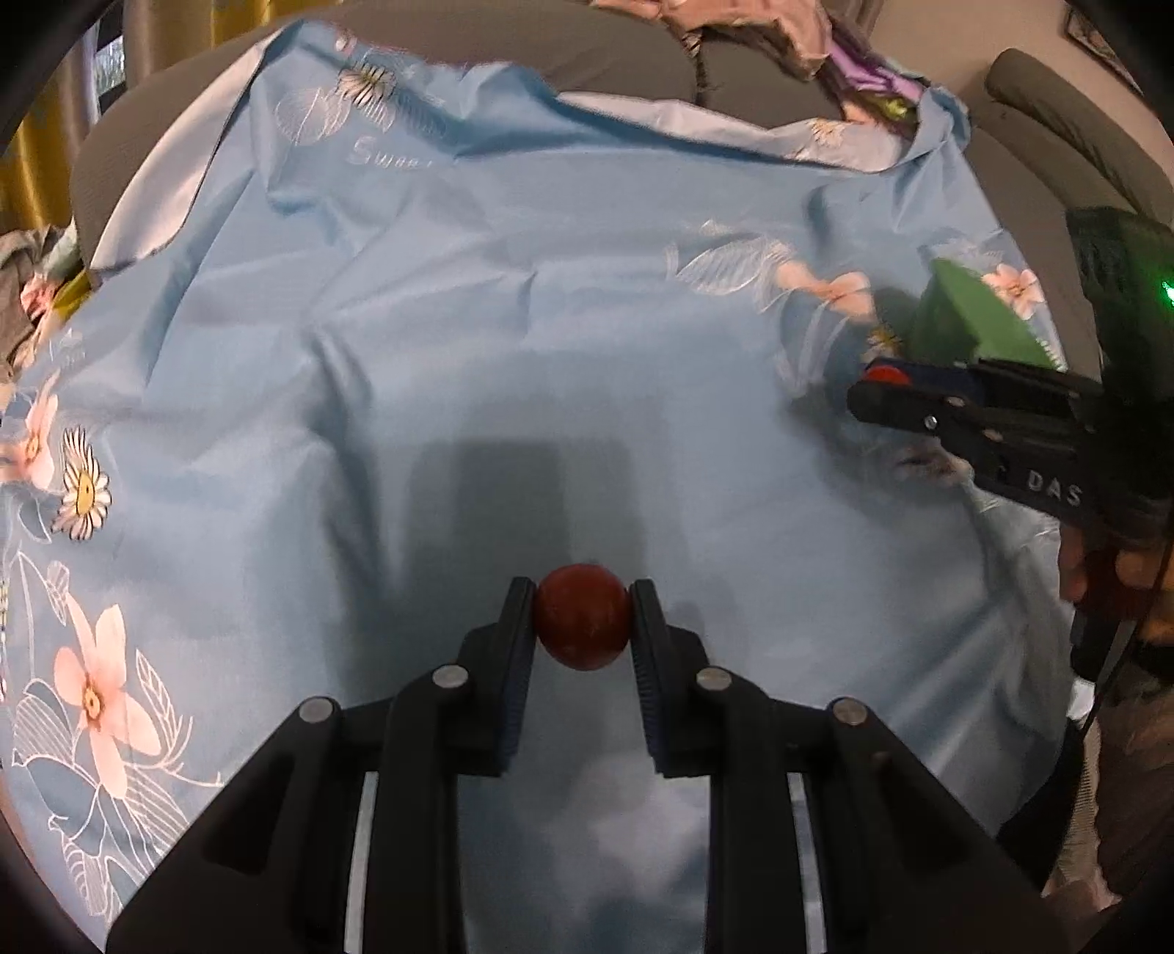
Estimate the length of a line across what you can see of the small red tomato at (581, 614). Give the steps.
Physical size ≈ 2.7 cm
Edges: (581, 563), (581, 670)
Size in pixels = 670 - 563 = 107 px
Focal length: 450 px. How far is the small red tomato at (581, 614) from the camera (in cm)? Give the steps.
Depth = focal length · physical size / size in pixels = 450 · 2.7 / 107 = 11.4 cm
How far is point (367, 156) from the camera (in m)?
0.302
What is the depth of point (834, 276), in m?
0.293
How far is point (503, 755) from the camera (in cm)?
6.5
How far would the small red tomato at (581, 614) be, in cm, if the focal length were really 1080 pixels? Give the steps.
Depth = focal length · physical size / size in pixels = 1080 · 2.7 / 107 = 27.3 cm
